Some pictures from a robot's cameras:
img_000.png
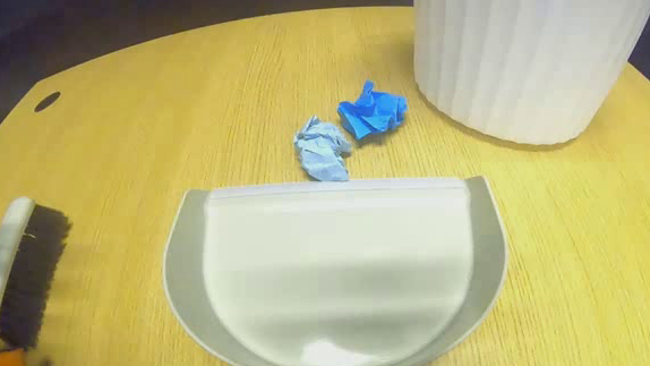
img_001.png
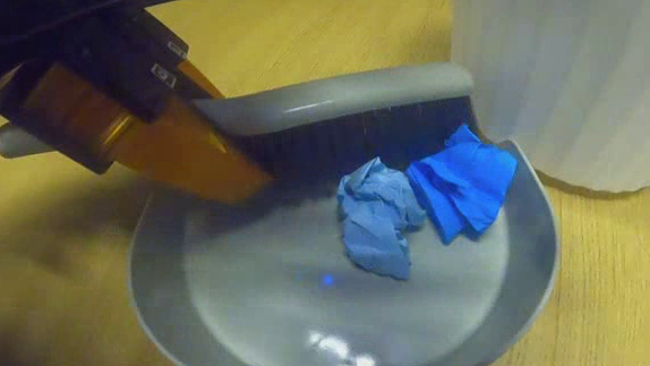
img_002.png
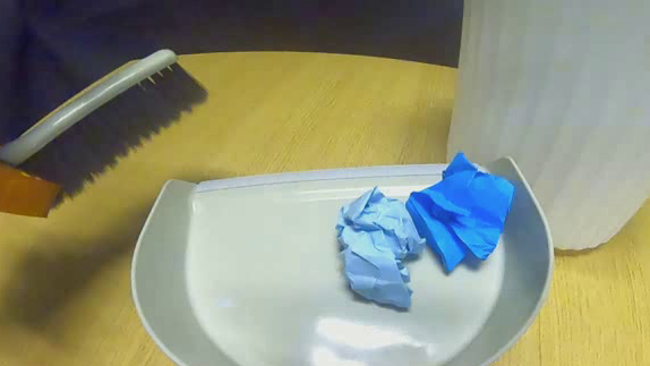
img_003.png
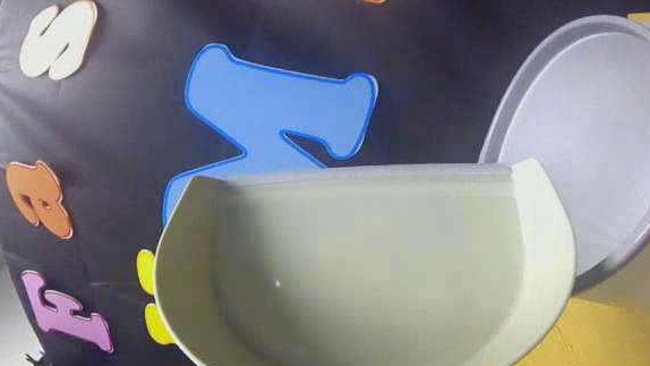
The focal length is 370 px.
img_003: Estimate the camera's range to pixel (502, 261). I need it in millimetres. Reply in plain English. It's about 152 mm away.
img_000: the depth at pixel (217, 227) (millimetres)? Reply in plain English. 237 mm.
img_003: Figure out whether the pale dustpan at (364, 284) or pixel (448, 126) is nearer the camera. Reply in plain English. Pretty sure it's the pale dustpan at (364, 284).
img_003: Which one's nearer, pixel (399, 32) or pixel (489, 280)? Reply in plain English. I'd say pixel (489, 280).
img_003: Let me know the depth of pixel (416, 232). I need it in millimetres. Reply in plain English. 169 mm.
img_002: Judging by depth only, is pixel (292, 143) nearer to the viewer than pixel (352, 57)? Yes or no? yes
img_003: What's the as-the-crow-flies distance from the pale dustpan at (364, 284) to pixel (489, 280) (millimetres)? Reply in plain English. ~59 mm
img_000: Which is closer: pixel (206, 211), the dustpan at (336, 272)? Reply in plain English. The dustpan at (336, 272) is in front.
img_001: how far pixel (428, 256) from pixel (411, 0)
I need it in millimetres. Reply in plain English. Best guess: 427 mm.
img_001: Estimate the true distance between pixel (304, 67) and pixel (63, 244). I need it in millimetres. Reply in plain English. Just about 321 mm.
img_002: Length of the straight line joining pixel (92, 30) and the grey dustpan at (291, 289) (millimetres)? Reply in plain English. Somewhere around 723 mm.
